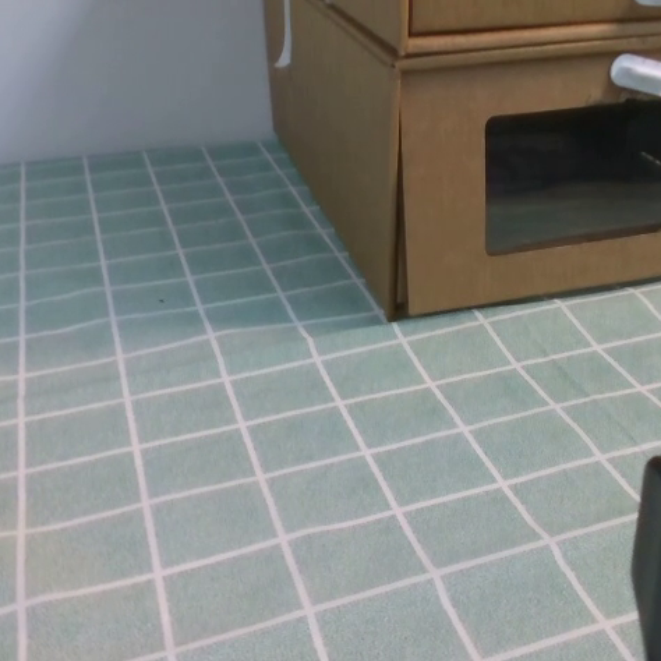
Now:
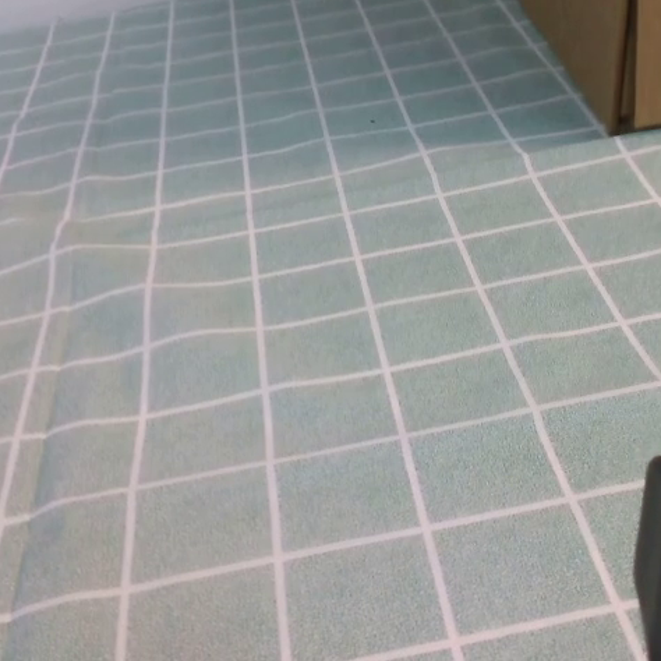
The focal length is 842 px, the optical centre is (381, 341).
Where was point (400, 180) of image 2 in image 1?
[186, 363]
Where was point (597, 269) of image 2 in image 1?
[375, 455]
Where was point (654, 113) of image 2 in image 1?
[426, 302]
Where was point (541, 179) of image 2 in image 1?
[325, 363]
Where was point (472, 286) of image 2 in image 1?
[253, 476]
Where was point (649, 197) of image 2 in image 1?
[423, 382]
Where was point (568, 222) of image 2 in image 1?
[349, 407]
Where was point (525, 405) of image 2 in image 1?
[299, 606]
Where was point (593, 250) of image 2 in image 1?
[371, 435]
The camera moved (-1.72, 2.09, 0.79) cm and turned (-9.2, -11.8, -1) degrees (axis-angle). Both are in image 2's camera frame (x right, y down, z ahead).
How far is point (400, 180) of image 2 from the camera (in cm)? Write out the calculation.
Match in image 1: (186, 363)
Lens distortion: small
Corrected for the turn = (186, 363) rotated by (9.2, 11.8, 1) degrees = (363, 226)
Disparity in y = 226 - 180 = 46 px
Pixels from centre = 226 - 341 = -115 px
Depth = (focal length * move down - pixels from centre * move ahead) / disparity = (842 * 2.09 - (-115) * 0.79) / 46 = (1759.78 - (-90.85)) / 46 = 1850.63 / 46 = 40.2 cm
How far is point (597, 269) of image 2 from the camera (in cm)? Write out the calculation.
Match in image 1: (375, 455)
Lens distortion: small
Corrected for the turn = (375, 455) rotated by (9.2, 11.8, 1) degrees = (549, 321)
Disparity in y = 321 - 269 = 52 px
Pixels from centre = 321 - 341 = -20 px
Depth = (focal length * move down - pixels from centre * move ahead) / disparity = (842 * 2.09 - (-20) * 0.79) / 52 = (1759.78 - (-15.8)) / 52 = 1775.58 / 52 = 34.1 cm
